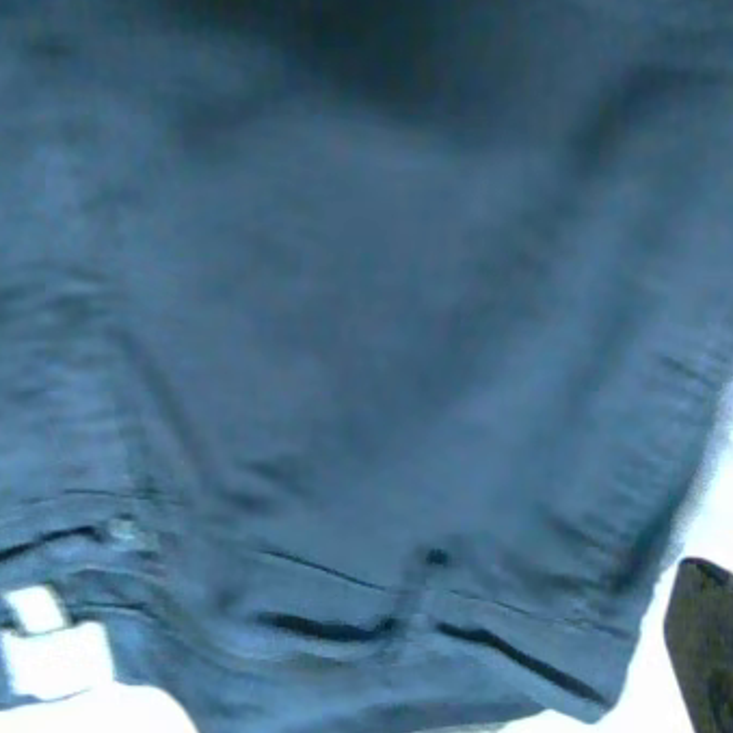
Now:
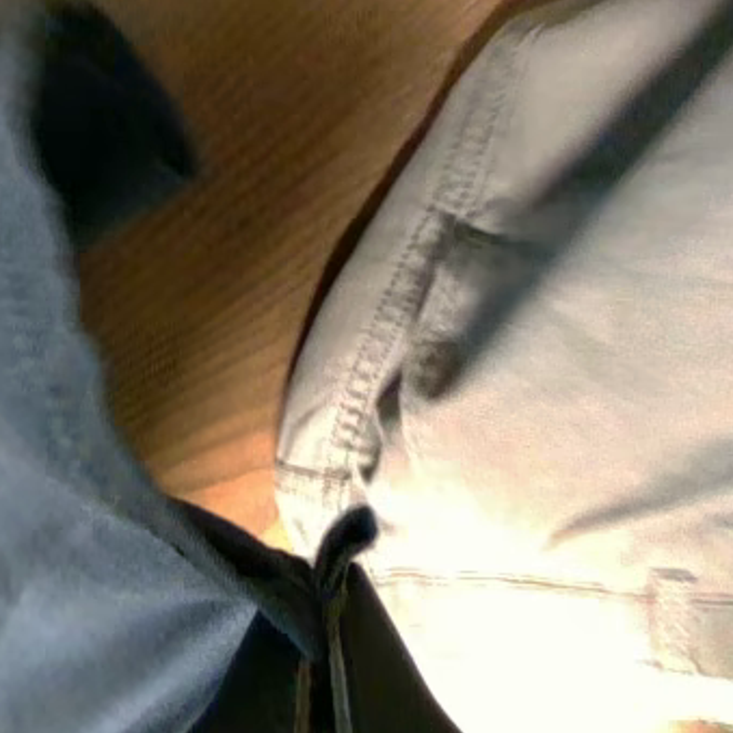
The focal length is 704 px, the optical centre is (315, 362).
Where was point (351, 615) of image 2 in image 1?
on the gripper
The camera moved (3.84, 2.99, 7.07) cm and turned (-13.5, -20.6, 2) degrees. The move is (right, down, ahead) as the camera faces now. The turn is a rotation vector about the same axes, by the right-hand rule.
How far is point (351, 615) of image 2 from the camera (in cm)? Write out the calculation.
Match in image 1: it moves with the camera, so can't triangulate
Estimated depth ≈ 7.7 cm
